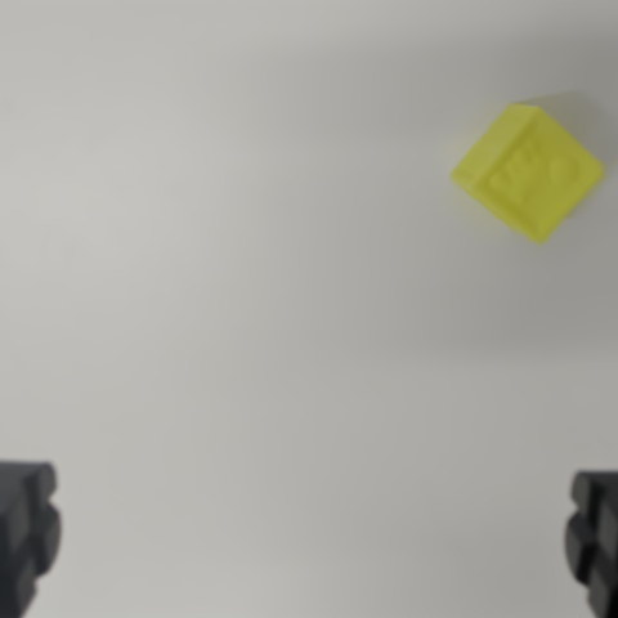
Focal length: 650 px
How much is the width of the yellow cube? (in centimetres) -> Around 6.7 centimetres across.
